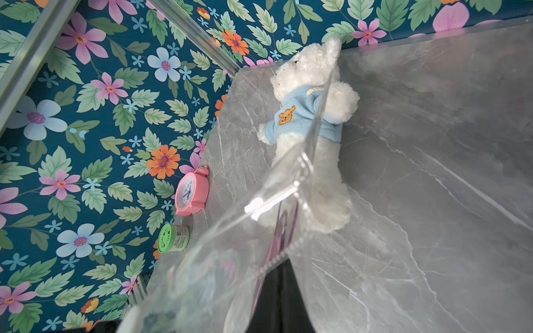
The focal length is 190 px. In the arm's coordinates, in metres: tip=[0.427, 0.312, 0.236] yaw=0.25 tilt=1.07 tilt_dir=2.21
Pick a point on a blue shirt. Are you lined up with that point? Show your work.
Blue shirt: pixel (300, 104)
Going straight down, the gripper lands at: (370, 268)
Gap right in the picture ≈ -0.034 m
Gap up in the picture ≈ 0.211 m
Picture right, in the arm's axes = (cos(yaw), sin(yaw)) = (cos(0.25), sin(0.25)) = (0.969, 0.247)
Picture up, in the arm's axes = (-sin(yaw), cos(yaw)) = (-0.247, 0.969)
Move = gap right × picture right + gap up × picture up = -0.034 × (0.969, 0.247) + 0.211 × (-0.247, 0.969) = (-0.085, 0.196) m
New position = tip + move = (0.427, 0.312) + (-0.085, 0.196) = (0.342, 0.508) m
Distance to move = √((-0.085)² + 0.196²) = 0.214 m
Lined up (within 0.02 m)? 0.214 ≥ 0.02, so no
